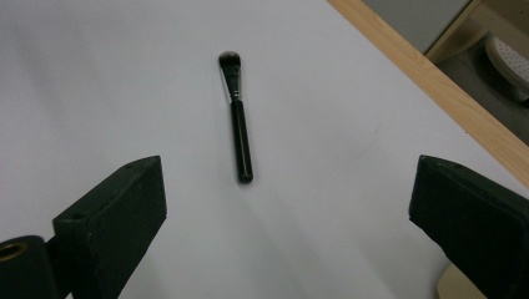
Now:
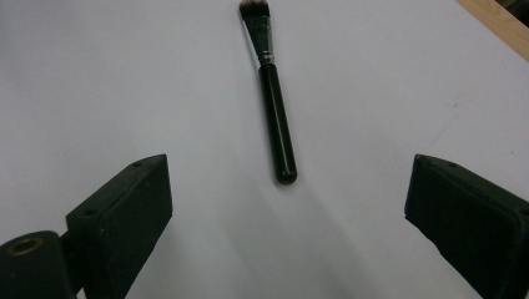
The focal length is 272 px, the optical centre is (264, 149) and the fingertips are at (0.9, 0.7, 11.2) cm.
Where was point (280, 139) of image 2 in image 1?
[242, 152]
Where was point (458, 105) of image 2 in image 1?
[378, 131]
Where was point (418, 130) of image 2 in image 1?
[347, 148]
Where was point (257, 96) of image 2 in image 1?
[228, 123]
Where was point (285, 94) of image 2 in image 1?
[248, 121]
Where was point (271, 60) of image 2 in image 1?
[239, 98]
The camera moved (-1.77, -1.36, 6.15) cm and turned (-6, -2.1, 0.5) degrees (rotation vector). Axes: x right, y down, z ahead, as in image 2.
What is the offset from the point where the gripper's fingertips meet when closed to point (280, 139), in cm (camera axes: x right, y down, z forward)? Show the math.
Match in image 1: (242, 152)
Lens distortion: small
With the camera's turn undone = (242, 152) rotated by (6, 2.1, -0.5) degrees = (252, 124)
Disparity in x = 252 - 280 = -28 px
Pixels from centre = 252 - 264 = -12 px
Depth = (focal length * move right - pixels from centre * move ahead) / disparity = (272 * (-1.77) - (-12) * 6.15) / (-28) = (-481.44 - (-73.8)) / (-28) = -407.64 / (-28) = 14.6 cm
Right of the camera = (x - centre x) * depth / focal length = (280 - 264) * 14.6 / 272 = 0.9 cm
Down from the camera = (y - centre y) * depth / focal length = (139 - 149) * 14.6 / 272 = -0.5 cm
From the fingertips = (right, down, depth) - fingertips = (0.9, -0.5, 14.6) - (0.9, 0.7, 11.2) = (0.0, -1.2, 3.4) cm
If I closed now, would that point be between the fingertips? no
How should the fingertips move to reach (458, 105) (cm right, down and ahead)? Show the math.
Match in image 1: (378, 131)
Lens distortion: small
With the camera's turn undone = (378, 131) rotated by (6, 2.1, -0.5) degrees = (391, 100)
Disparity in x = 391 - 458 = -67 px
Pixels from centre = 391 - 264 = 127 px
Depth = (focal length * move right - pixels from centre * move ahead) / disparity = (272 * (-1.77) - 127 * 6.15) / (-67) = (-481.44 - 781.05) / (-67) = -1262.49 / (-67) = 18.8 cm
Right of the camera ~ 13.6 cm
Down from the camera ~ -3.1 cm
From the fingertips = (right, down, depth) - fingertips = (13.6, -3.1, 18.8) - (0.9, 0.7, 11.2) = (12.7, -3.8, 7.6) cm
If I closed now, would that point be between the fingertips? no
